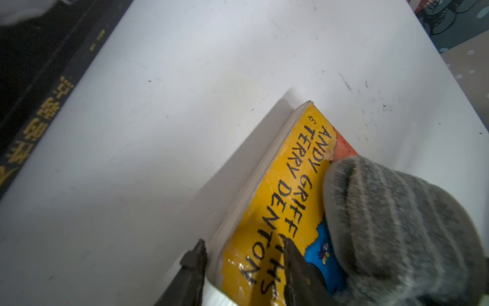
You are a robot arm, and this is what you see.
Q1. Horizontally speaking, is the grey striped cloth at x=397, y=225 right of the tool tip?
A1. Yes

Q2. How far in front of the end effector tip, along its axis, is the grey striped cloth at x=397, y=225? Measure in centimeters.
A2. 0.8 cm

